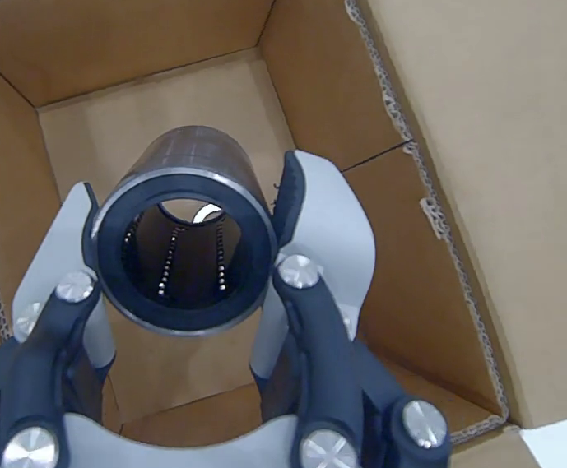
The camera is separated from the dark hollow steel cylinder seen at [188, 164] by 9cm.
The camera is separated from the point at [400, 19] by 22cm.
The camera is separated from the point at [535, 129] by 22cm.
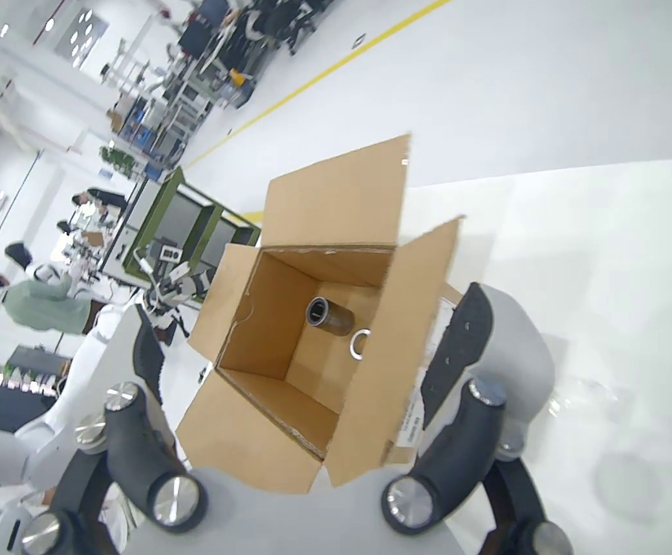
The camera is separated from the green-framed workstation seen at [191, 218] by 200cm.
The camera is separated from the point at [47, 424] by 53cm.
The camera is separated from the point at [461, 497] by 6cm.
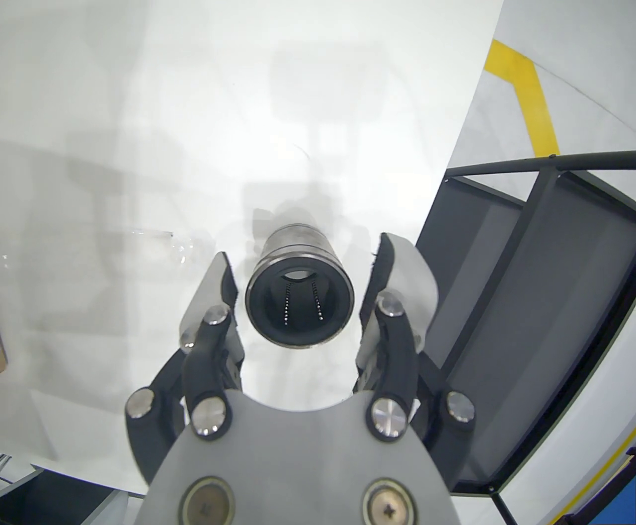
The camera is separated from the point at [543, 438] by 51cm.
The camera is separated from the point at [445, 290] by 80cm.
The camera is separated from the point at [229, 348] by 8cm.
